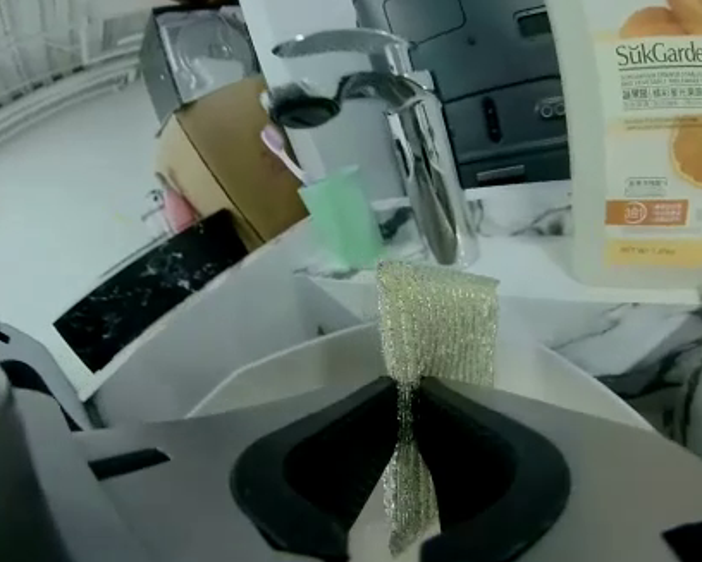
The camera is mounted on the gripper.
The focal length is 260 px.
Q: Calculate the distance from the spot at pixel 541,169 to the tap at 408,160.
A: ~16 inches
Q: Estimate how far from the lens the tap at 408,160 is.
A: ~7 inches
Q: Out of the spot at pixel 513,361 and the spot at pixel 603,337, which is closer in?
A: the spot at pixel 603,337
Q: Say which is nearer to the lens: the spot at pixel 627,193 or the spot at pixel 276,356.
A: the spot at pixel 627,193
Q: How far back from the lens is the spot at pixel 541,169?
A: ~15 inches
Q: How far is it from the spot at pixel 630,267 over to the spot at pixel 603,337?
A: ~2 inches
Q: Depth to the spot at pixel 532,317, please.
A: ~6 inches
